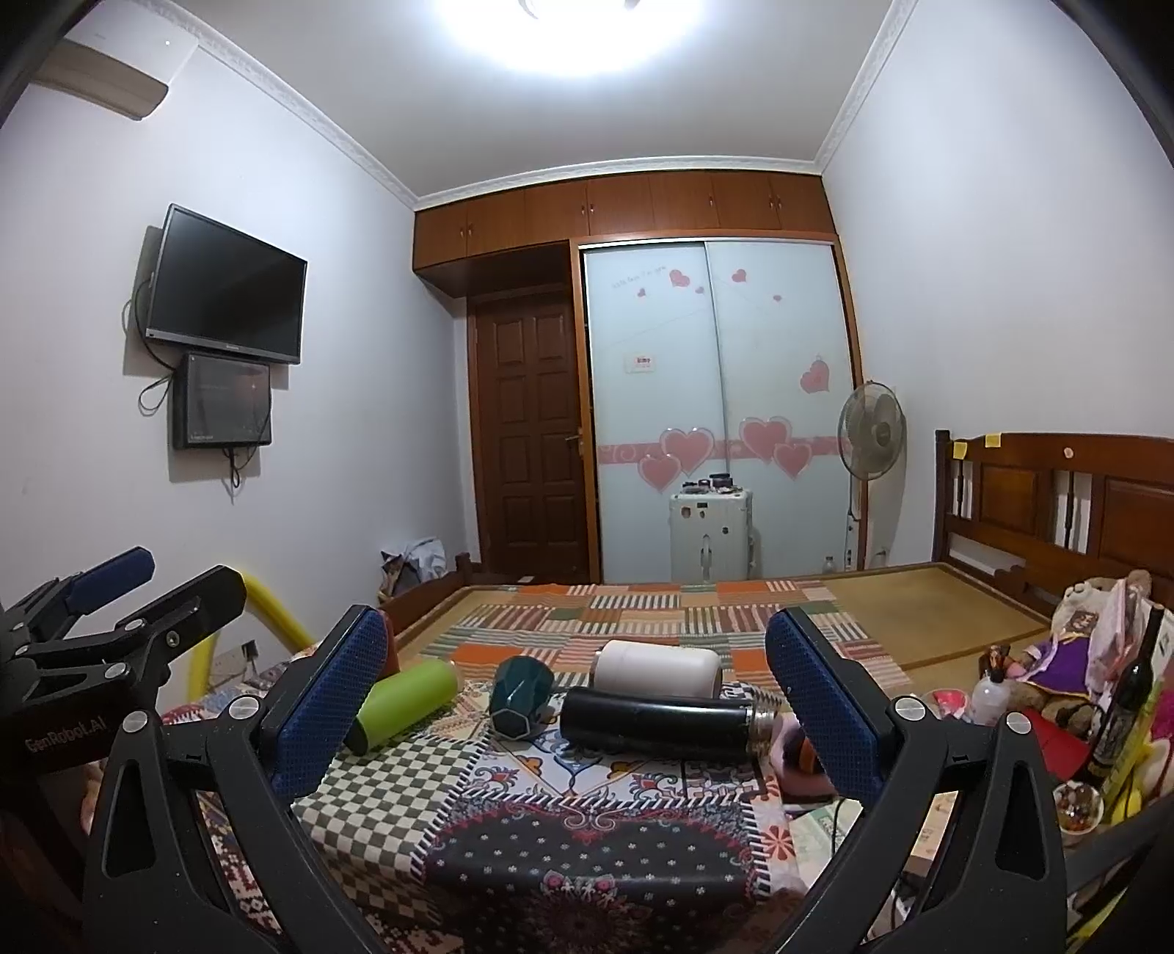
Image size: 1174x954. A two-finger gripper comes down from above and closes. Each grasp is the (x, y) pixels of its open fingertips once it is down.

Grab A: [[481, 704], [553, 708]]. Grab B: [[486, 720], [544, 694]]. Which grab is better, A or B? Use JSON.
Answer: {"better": "A", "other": "finger_hits_object"}

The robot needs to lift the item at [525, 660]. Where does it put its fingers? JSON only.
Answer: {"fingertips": [[484, 699], [561, 696]]}

